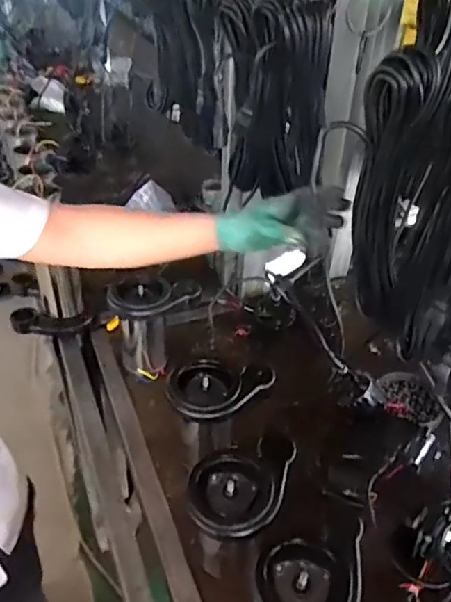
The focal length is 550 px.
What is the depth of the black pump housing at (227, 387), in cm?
87.9
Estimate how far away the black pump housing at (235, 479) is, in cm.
73.7
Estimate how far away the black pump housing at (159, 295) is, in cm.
103.6
